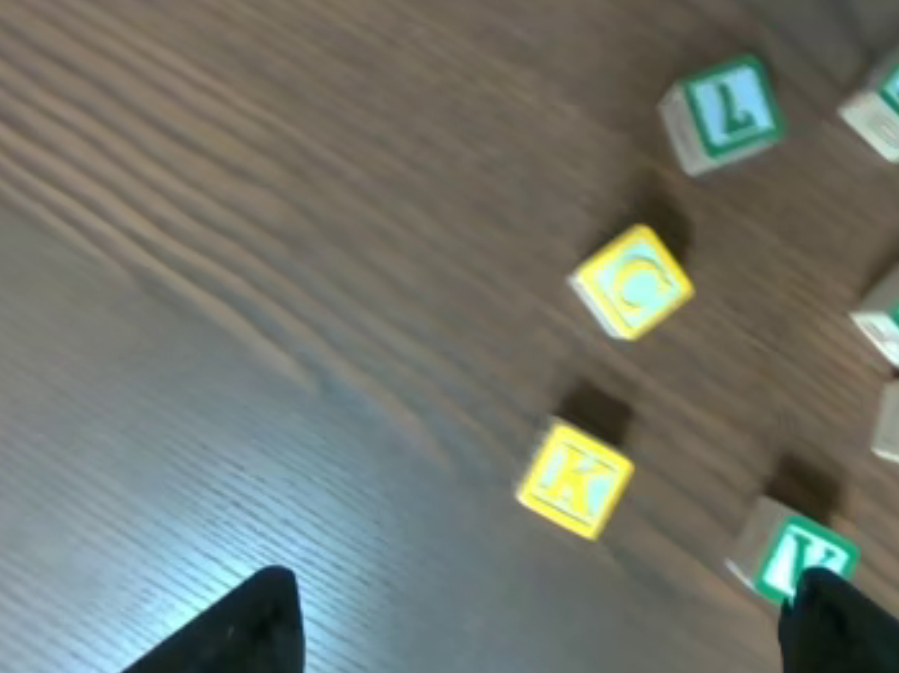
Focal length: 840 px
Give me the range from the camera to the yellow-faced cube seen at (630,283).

29 cm.

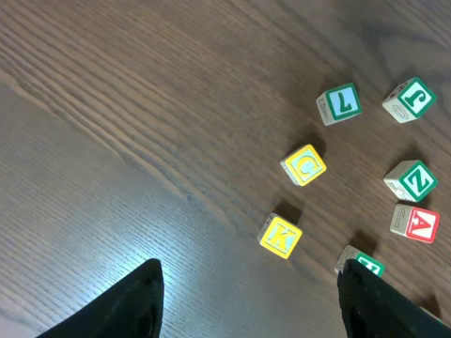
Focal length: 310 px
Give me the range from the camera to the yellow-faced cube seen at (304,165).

28 cm.

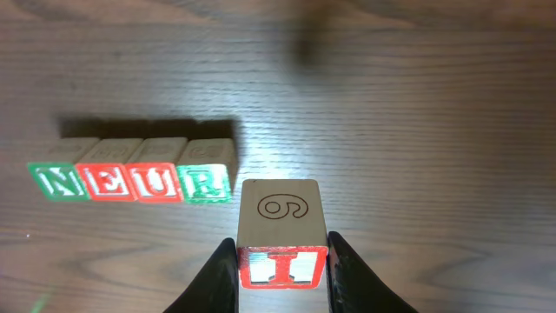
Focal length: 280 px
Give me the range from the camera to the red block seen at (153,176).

17 cm.

